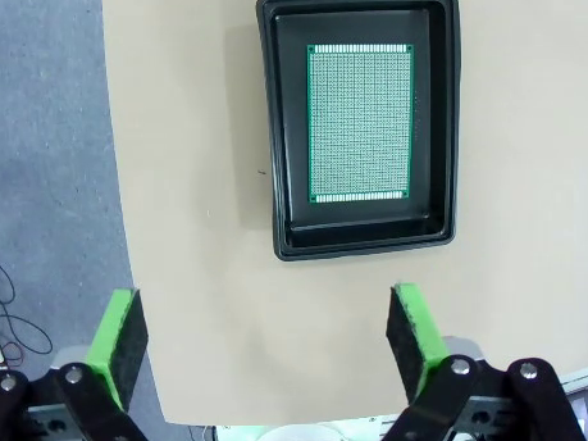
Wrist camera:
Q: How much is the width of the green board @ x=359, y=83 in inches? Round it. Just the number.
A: 3
